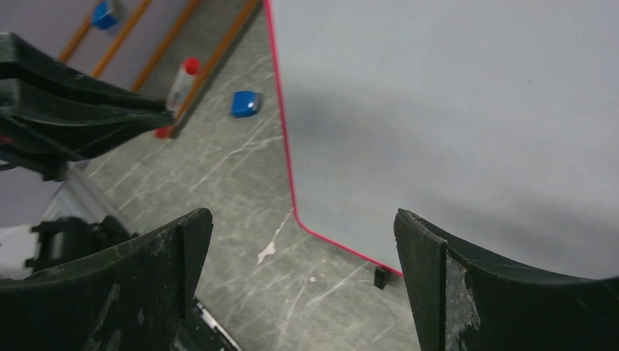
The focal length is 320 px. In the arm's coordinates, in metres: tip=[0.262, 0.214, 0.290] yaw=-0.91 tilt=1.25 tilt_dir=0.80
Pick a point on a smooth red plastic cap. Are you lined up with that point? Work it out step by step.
Smooth red plastic cap: pixel (192, 69)
Going straight down, the gripper lands at: (396, 262)
Error right in the picture ≈ -0.093 m
Error up in the picture ≈ 0.114 m
Picture right, in the arm's axes = (cos(yaw), sin(yaw)) = (cos(-0.91), sin(-0.91)) = (0.614, -0.790)
Picture up, in the arm's axes = (-sin(yaw), cos(yaw)) = (0.790, 0.614)
Move = error right × picture right + error up × picture up = -0.093 × (0.614, -0.790) + 0.114 × (0.790, 0.614) = (0.033, 0.143) m
New position = tip + move = (0.262, 0.214) + (0.033, 0.143) = (0.295, 0.357) m
Distance to move = √(0.033² + 0.143²) = 0.147 m
Lined up (within 0.02 m)? 0.147 ≥ 0.02, so no
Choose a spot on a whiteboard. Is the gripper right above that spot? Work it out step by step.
Whiteboard: pixel (450, 96)
Going straight down, the gripper lands at: (396, 262)
Error right in the picture ≈ 0.076 m
Error up in the picture ≈ 0.091 m
Picture right, in the arm's axes = (cos(yaw), sin(yaw)) = (cos(-0.91), sin(-0.91)) = (0.614, -0.790)
Picture up, in the arm's axes = (-sin(yaw), cos(yaw)) = (0.790, 0.614)
Move = error right × picture right + error up × picture up = 0.076 × (0.614, -0.790) + 0.091 × (0.790, 0.614) = (0.119, -0.004) m
New position = tip + move = (0.262, 0.214) + (0.119, -0.004) = (0.381, 0.210) m
Distance to move = √(0.119² + (-0.004)²) = 0.119 m
Lined up (within 0.02 m)? 0.119 ≥ 0.02, so no
